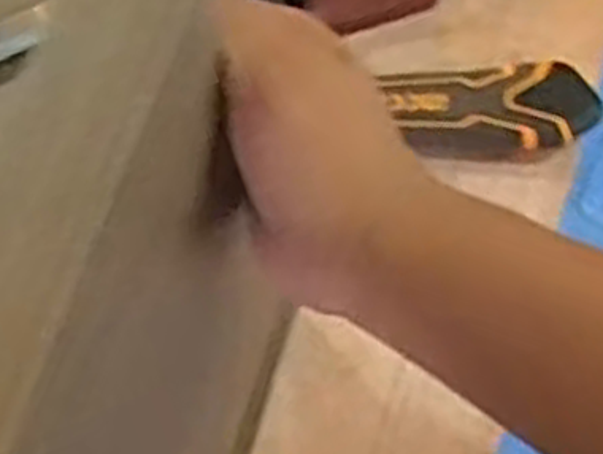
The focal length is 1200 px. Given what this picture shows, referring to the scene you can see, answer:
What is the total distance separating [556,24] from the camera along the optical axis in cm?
64.3

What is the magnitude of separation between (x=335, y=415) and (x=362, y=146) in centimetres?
23.5

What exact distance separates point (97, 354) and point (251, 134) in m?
0.082

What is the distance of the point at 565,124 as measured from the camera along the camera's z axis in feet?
1.936

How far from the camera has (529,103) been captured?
23.76 inches

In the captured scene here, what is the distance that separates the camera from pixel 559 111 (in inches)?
23.80

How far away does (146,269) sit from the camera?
364 millimetres

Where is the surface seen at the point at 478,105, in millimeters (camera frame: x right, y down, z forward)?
(89, -61, 600)

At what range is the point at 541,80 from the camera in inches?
23.88

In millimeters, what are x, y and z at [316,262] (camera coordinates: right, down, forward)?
(5, 11, 388)

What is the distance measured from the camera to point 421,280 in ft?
1.239

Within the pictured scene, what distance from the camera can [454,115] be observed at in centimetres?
60.4

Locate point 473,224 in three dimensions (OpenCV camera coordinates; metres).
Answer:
(0.054, -0.001, 0.379)

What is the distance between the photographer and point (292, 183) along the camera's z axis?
37.8 cm
